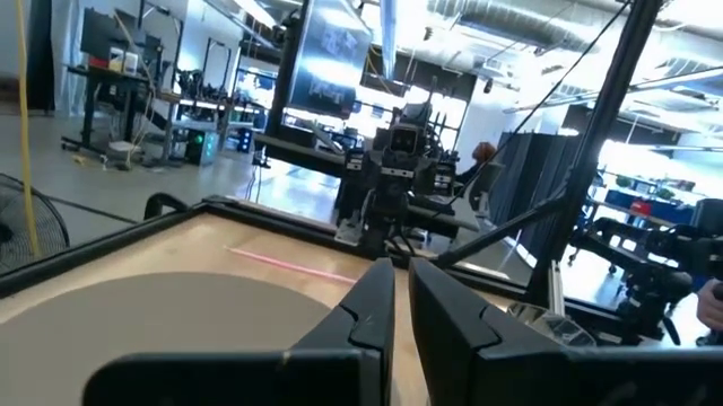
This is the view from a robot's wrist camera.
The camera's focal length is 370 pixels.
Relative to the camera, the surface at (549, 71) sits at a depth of 429.6 cm.
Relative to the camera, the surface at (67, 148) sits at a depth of 371.2 cm.
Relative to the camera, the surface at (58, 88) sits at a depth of 416.1 cm.
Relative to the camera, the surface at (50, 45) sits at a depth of 408.8 cm.
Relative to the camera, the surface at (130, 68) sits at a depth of 361.6 cm.
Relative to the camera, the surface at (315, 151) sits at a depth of 122.2 cm.
